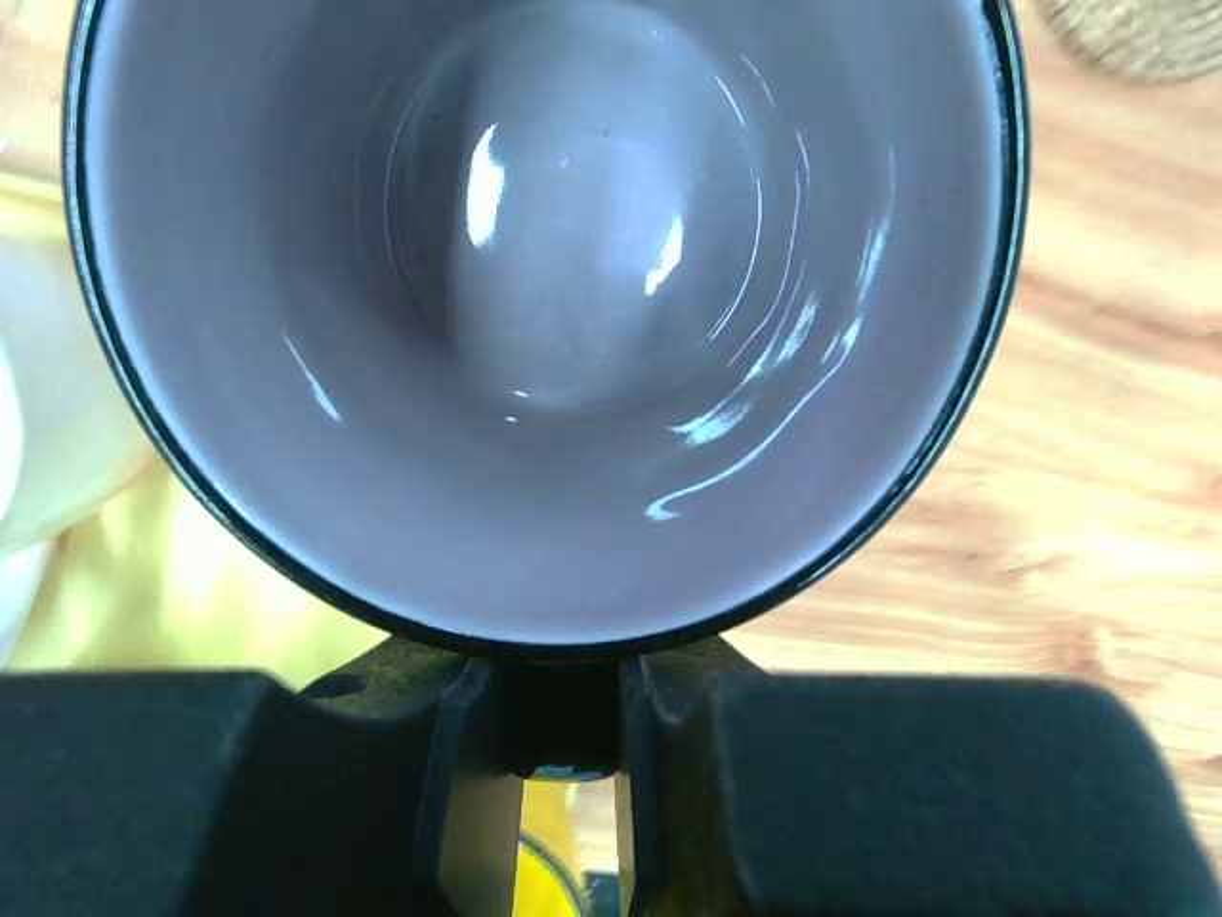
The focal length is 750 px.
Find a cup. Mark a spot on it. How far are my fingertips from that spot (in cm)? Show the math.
Where the fingertips would meet: pixel (573, 551), depth: about 14.9 cm
Cup: pixel (554, 323), depth: about 13.4 cm
Ahead = object depth - fingertip depth = 13.4 - 14.9 = -1.5 cm
Right of the fingertips: about -0.3 cm
Down from the fingertips: about -4.3 cm
Straight-line distance = sqrt(ahead^2 + right^2 + down^2) = sqrt((-1.5)^2 + (-0.3)^2 + (-4.3)^2) = 4.6 cm
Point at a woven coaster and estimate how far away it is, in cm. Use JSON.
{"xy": [1138, 39], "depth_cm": 26.1}
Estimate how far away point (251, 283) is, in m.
0.09
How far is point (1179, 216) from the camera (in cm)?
27.9
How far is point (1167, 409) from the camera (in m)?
0.29
